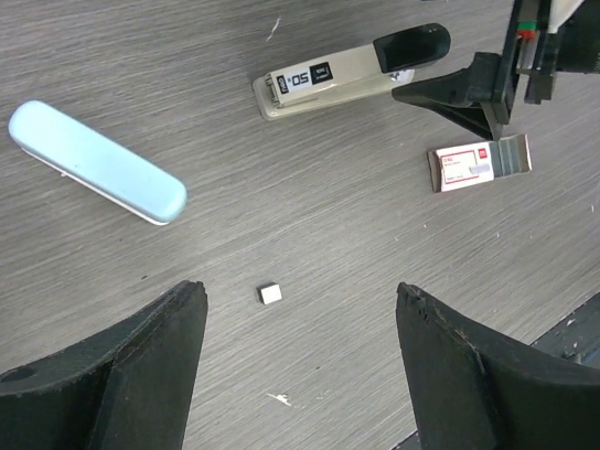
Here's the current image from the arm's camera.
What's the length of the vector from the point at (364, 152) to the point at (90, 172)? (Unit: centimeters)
22 centimeters
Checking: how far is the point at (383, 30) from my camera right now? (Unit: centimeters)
39 centimeters
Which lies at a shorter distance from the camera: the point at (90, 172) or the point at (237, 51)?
the point at (90, 172)
